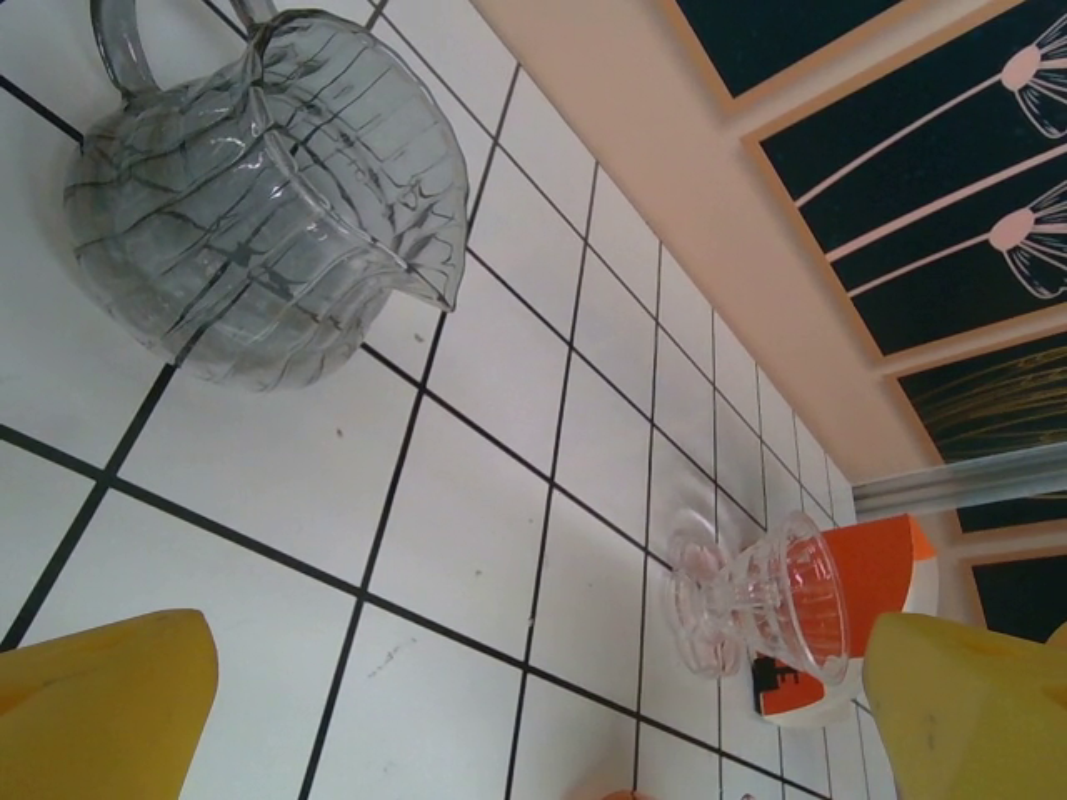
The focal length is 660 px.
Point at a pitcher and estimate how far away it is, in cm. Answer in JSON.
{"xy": [254, 204], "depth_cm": 17.7}
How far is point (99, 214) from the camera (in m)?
0.191
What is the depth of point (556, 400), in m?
0.396
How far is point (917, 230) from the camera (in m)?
0.559
